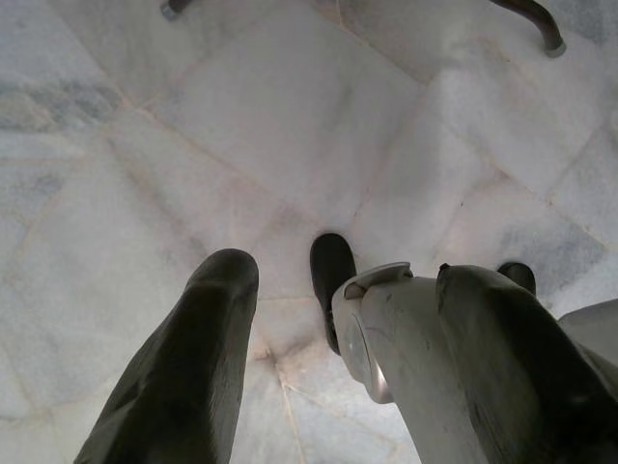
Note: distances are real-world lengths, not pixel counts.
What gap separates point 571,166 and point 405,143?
287 mm

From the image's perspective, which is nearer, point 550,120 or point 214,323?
point 214,323

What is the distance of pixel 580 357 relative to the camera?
64 mm

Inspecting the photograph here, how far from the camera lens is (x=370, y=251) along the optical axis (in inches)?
25.36

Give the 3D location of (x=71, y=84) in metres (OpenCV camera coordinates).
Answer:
(-0.381, -0.232, 0.617)

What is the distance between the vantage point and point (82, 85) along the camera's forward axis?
618 mm

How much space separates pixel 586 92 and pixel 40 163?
90.3cm

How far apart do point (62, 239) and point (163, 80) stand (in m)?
0.300

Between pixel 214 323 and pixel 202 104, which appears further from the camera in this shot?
pixel 202 104

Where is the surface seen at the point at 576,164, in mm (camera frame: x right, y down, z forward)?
(446, -112, 659)

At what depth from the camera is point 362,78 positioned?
0.638 meters

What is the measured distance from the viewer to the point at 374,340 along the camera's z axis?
23.4cm

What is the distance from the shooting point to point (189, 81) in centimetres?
62.4

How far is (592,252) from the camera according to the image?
26.07 inches

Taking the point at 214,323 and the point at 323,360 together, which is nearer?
the point at 214,323

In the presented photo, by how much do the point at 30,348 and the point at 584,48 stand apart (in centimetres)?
103.5

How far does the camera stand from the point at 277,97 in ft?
2.071

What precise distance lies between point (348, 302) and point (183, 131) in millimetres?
446

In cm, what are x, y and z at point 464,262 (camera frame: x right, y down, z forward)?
(25.2, 5.1, 65.1)

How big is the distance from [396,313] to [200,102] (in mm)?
537

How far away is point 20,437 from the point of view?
63.0cm
